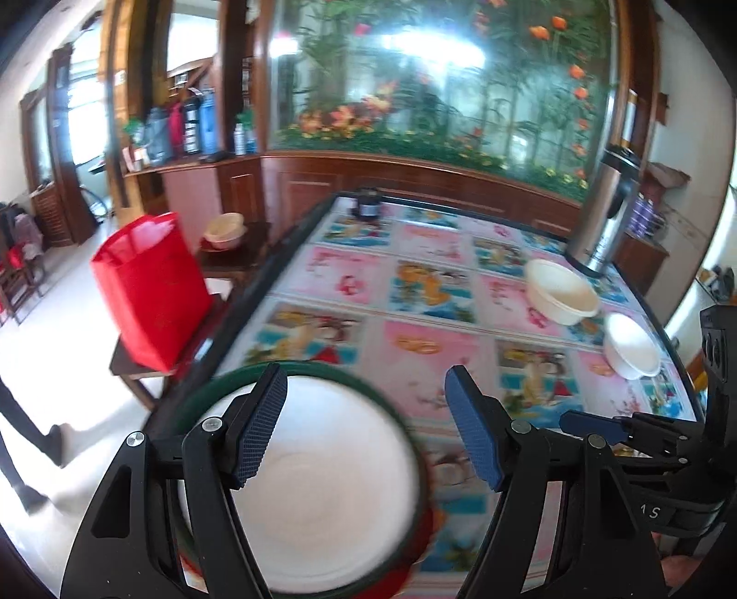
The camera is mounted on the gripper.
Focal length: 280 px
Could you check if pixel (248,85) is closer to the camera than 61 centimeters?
no
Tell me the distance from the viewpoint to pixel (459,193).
The camera depth at pixel (459,193) is 120.6 centimeters.
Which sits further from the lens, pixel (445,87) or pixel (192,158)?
Of pixel (192,158) and pixel (445,87), the one sitting further away is pixel (192,158).
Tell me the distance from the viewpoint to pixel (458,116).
Along the camera's viewing axis, pixel (458,116) is 105.3 centimeters out.
